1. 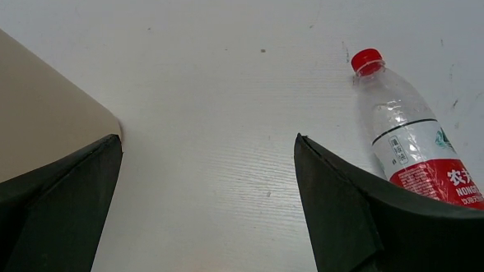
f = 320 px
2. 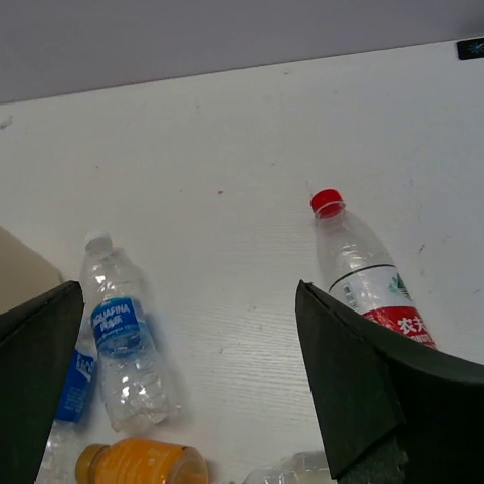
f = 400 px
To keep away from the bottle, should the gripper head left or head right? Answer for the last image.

Right

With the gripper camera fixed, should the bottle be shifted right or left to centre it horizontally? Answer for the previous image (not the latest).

Left

